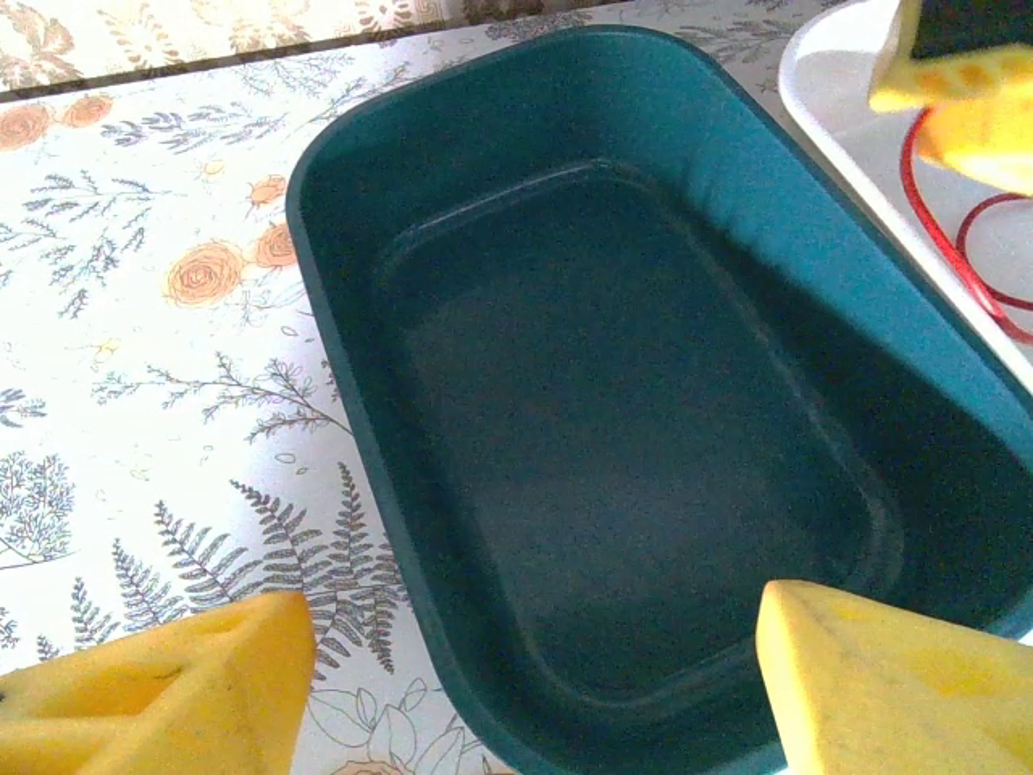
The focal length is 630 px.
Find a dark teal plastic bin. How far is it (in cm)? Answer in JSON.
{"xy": [648, 380], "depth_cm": 24.0}
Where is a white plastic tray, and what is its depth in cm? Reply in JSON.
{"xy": [830, 57], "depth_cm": 24.7}
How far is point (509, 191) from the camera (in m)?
0.28
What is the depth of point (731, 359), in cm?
24.1
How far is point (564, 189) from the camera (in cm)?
28.7
